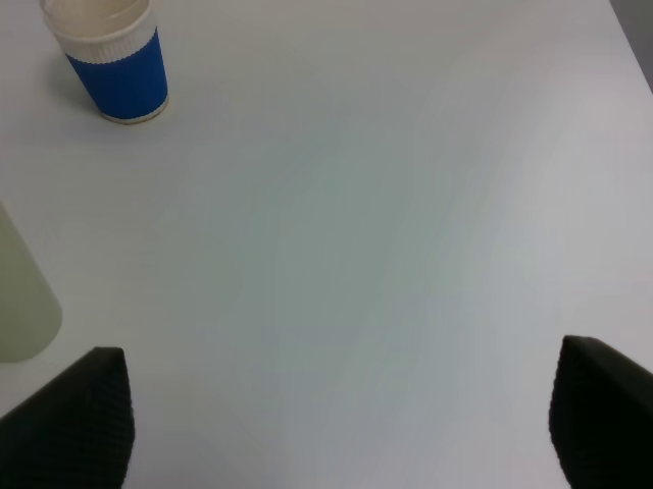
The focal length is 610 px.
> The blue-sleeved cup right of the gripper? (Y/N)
N
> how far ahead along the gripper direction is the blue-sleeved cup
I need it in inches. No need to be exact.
about 13in
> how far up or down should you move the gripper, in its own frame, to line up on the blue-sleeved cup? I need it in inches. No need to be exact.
up: 2in
